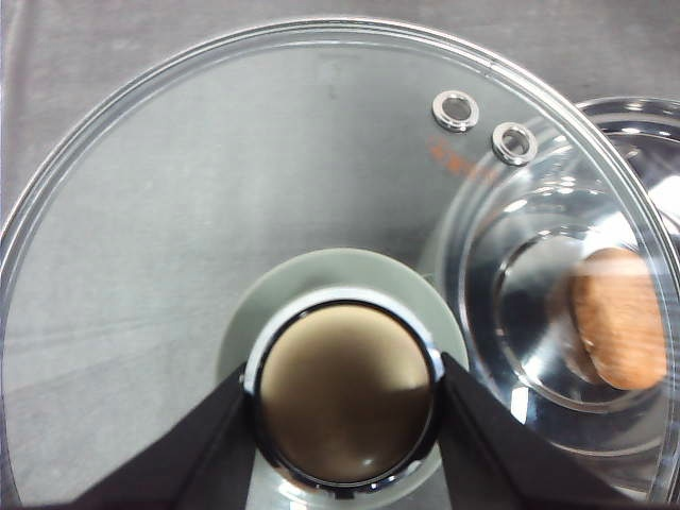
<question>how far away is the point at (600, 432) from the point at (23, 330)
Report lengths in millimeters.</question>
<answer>around 469 mm</answer>
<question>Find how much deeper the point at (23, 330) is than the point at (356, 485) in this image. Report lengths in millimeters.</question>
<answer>around 320 mm</answer>
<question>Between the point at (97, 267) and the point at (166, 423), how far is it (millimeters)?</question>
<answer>around 153 mm</answer>
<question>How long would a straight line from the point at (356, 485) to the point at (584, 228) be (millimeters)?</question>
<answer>around 330 mm</answer>
